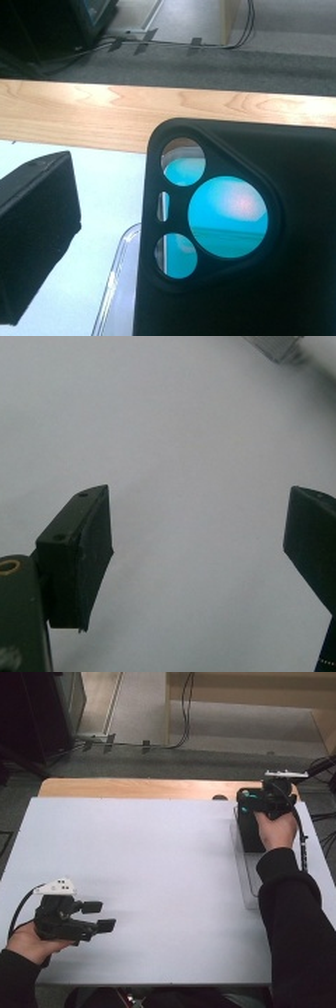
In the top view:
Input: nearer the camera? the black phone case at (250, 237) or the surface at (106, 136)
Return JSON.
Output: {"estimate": "black phone case at (250, 237)"}
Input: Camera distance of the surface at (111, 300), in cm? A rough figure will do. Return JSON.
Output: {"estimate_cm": 19}
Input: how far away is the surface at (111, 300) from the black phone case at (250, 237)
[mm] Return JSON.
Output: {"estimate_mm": 117}
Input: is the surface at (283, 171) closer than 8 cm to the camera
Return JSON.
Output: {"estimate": false}
